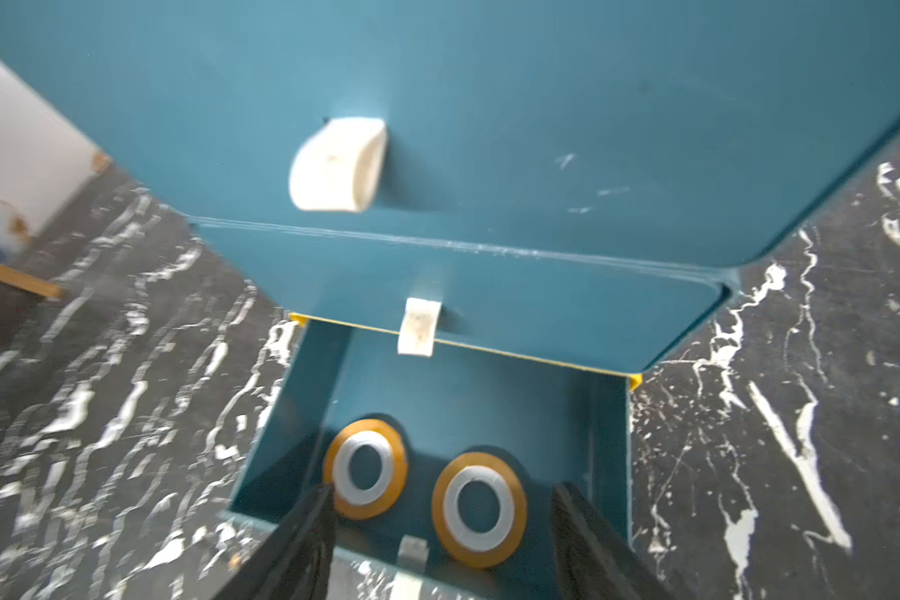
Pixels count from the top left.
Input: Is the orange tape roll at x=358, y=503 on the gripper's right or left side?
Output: Left
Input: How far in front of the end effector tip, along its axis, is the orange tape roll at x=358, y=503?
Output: About 7.7 centimeters
